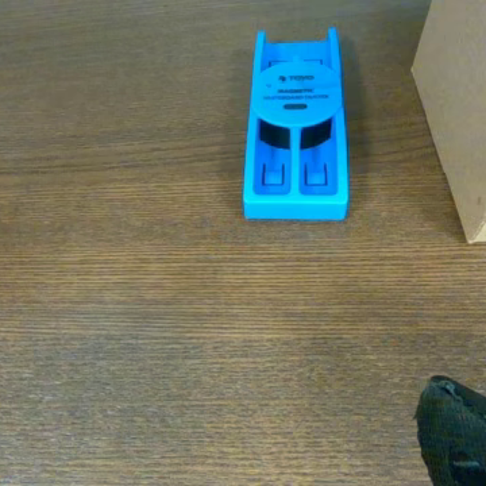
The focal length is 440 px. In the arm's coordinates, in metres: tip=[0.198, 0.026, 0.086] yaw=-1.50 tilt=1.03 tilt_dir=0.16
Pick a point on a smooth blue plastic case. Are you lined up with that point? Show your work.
Smooth blue plastic case: at (297, 170)
Going straight down, the gripper lands at: (240, 456)
Gap right in the image ≈ 0.036 m
Gap up in the image ≈ 0.130 m
Image right, in the arm's axes = (cos(yaw), sin(yaw)) = (cos(-1.50), sin(-1.50)) = (0.071, -0.997)
Image up, in the arm's axes = (-sin(yaw), cos(yaw)) = (0.997, 0.071)
Move = gap right × image right + gap up × image up = 0.036 × (0.071, -0.997) + 0.130 × (0.997, 0.071) = (0.132, -0.027) m
Target = tip + move = (0.198, 0.026) + (0.132, -0.027) = (0.330, -0.001) m
Length of the move = √(0.132² + (-0.027)²) = 0.135 m
Lined up (within 0.02 m)? 0.135 ≥ 0.02, so no
